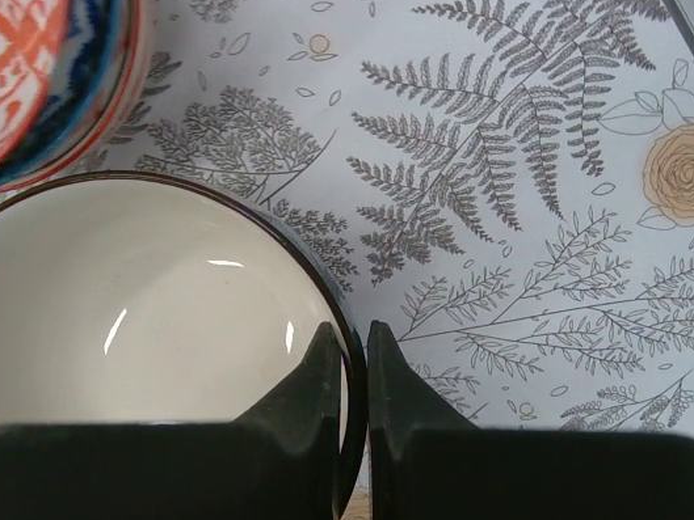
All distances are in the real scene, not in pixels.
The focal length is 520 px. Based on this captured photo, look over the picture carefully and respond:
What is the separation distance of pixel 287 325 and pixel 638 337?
155 millimetres

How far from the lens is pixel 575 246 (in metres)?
0.213

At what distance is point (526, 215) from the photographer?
212mm

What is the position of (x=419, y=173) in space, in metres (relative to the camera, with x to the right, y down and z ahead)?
(0.030, -0.036, 0.212)

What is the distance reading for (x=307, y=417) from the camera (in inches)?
3.17

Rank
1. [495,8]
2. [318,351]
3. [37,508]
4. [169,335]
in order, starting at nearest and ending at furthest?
[37,508]
[318,351]
[169,335]
[495,8]

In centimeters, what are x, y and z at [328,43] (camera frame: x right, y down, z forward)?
(-0.7, -8.6, 20.6)

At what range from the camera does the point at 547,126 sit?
0.675 feet

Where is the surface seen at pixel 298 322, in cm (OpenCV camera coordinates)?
(-1.5, 2.0, 16.3)

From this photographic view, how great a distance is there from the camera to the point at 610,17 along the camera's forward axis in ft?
0.649

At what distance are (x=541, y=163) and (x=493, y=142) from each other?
0.021m

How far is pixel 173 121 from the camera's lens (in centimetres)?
21.5

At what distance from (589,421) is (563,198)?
10.1cm

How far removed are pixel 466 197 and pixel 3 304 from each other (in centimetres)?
16.4

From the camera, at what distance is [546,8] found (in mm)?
199

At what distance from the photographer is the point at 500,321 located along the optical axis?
22.1 cm

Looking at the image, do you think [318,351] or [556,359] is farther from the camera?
[556,359]

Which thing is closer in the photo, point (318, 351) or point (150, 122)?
point (318, 351)

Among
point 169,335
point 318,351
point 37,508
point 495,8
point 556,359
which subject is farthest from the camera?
point 556,359

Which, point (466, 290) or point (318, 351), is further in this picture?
point (466, 290)

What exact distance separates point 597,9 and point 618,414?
17.1 centimetres

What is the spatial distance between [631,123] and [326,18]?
0.424 feet

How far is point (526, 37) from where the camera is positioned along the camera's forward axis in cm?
20.1
